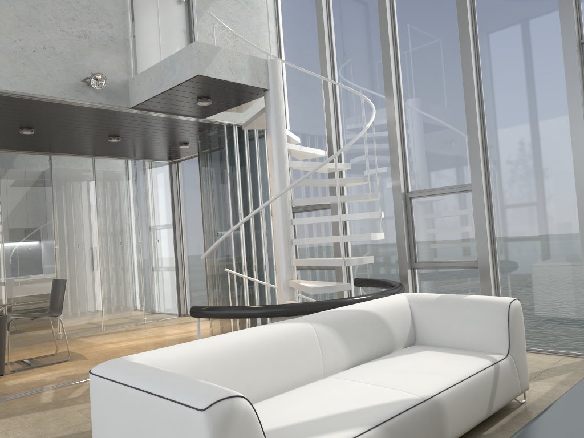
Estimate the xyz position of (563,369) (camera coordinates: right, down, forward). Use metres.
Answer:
(2.19, 1.21, 4.07)

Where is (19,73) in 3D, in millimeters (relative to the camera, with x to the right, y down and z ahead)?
(-2467, -1315, 4582)

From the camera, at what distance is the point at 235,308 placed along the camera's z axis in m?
3.99

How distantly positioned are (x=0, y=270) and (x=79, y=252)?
1071 millimetres

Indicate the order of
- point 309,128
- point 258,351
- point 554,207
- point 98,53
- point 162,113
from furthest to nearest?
point 309,128 → point 162,113 → point 98,53 → point 554,207 → point 258,351

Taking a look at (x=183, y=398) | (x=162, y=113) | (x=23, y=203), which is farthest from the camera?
(x=23, y=203)

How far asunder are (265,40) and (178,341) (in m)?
4.12

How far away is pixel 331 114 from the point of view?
621cm

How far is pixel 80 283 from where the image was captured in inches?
297

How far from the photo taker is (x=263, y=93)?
203 inches

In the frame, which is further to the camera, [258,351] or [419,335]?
[419,335]

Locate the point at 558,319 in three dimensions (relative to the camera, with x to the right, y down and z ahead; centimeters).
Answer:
(238, 89, 452)

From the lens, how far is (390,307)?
142 inches

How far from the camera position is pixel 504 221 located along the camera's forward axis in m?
4.84

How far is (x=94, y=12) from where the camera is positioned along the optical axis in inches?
202

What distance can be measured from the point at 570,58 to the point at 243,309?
3.46 meters

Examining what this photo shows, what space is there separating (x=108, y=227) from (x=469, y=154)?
555cm

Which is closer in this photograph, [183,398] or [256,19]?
[183,398]

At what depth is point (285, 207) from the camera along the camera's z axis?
4986 millimetres

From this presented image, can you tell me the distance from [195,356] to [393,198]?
11.9 ft

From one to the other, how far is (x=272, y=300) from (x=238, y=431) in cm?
501

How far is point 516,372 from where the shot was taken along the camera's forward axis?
324 cm

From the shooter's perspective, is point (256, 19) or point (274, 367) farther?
point (256, 19)
